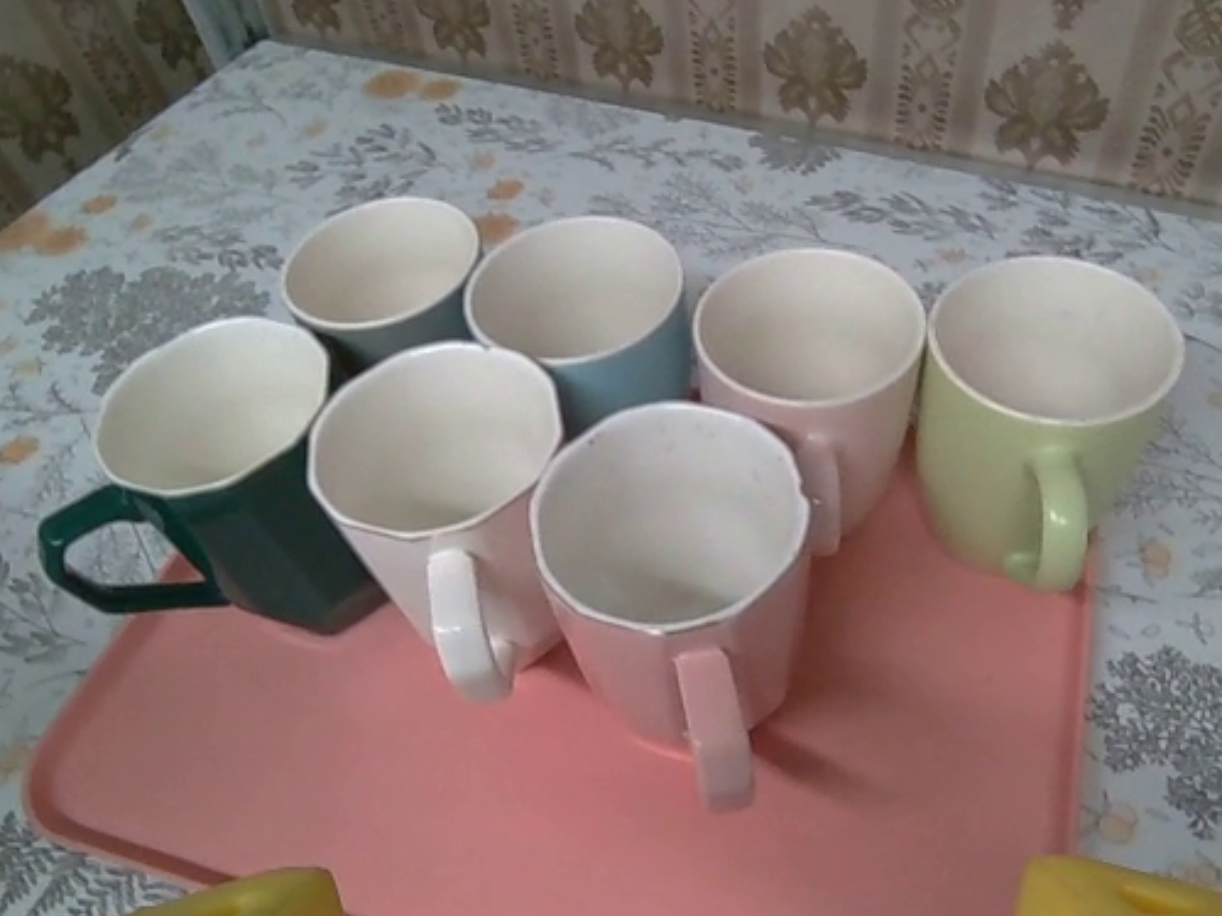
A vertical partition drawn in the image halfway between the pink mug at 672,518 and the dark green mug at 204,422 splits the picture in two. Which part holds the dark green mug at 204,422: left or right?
Left.
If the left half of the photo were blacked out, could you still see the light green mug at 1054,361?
Yes.
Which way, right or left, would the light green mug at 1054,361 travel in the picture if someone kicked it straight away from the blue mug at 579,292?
Right.
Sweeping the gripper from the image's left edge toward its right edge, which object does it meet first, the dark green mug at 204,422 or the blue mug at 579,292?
The dark green mug.
